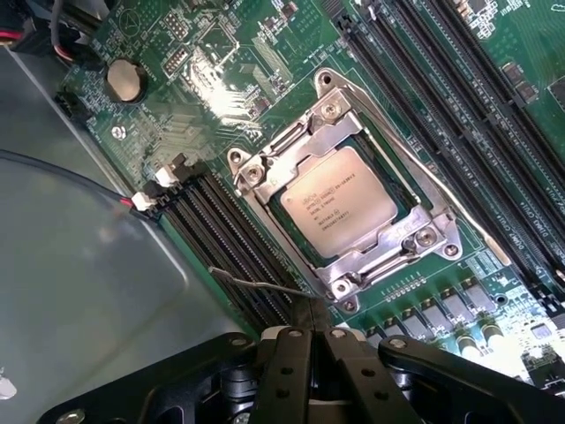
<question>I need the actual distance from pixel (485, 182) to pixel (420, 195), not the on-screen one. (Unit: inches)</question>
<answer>1</answer>
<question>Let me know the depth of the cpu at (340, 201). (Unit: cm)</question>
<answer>16</answer>
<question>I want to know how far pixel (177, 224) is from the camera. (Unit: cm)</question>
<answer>19</answer>
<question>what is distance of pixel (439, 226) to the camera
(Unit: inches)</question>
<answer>6</answer>
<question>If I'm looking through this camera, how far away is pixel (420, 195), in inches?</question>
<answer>6</answer>
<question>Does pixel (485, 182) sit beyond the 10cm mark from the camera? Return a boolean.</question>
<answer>true</answer>
